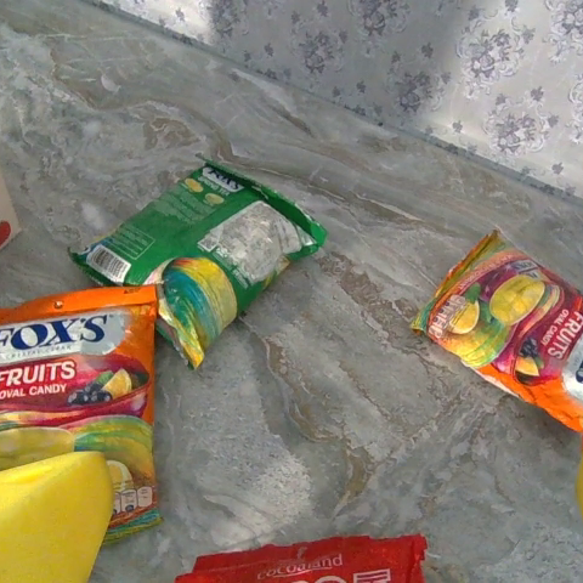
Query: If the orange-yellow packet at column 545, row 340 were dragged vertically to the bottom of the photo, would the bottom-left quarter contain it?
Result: no
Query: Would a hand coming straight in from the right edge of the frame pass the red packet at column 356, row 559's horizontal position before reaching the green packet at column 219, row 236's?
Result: yes
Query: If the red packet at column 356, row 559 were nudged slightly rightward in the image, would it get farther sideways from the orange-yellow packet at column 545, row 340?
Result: no
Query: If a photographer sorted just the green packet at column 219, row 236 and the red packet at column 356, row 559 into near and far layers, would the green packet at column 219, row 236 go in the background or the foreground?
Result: the background
